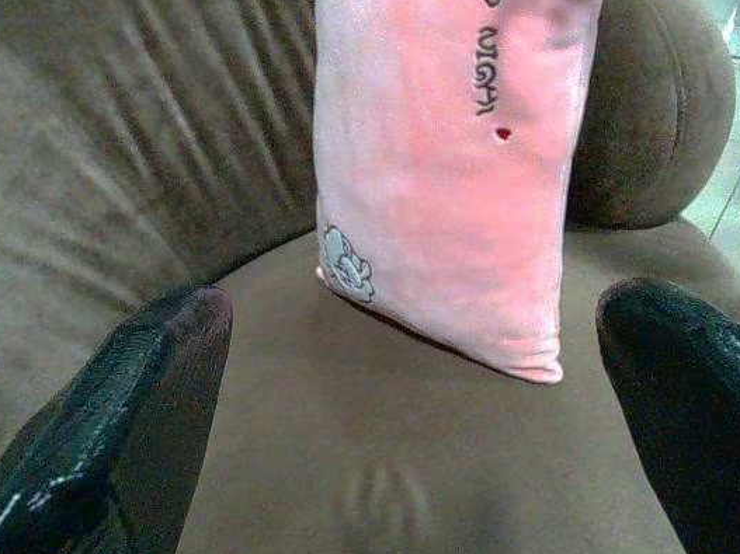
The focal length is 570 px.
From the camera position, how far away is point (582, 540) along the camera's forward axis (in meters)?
0.433

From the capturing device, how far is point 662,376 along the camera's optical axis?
3.28 inches

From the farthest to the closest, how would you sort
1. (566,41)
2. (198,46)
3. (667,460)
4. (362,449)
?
1. (198,46)
2. (362,449)
3. (566,41)
4. (667,460)

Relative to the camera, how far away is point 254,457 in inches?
19.60

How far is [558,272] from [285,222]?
0.326m

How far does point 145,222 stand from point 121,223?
2.5 centimetres

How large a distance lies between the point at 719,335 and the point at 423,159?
368 millimetres

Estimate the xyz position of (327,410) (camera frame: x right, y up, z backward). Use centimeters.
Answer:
(-3.7, -11.7, -51.2)

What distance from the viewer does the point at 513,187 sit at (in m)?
0.412

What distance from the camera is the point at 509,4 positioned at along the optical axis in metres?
0.352

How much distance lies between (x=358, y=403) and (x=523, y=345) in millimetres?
151

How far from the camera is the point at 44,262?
1.583 ft

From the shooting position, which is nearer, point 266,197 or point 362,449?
point 362,449

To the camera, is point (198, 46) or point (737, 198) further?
point (737, 198)

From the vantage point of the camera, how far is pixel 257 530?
459mm

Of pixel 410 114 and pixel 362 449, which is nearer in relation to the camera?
pixel 410 114

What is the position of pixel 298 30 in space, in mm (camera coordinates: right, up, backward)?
(-74, 254, -581)

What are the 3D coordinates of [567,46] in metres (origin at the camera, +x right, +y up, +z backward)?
(0.126, 0.147, -0.360)

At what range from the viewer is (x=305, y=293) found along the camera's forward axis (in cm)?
61.4

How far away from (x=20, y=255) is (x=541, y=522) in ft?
1.513

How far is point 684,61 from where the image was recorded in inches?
20.81

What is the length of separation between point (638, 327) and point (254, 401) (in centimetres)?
48.0

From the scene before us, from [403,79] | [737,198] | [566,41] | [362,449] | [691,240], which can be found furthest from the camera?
[737,198]
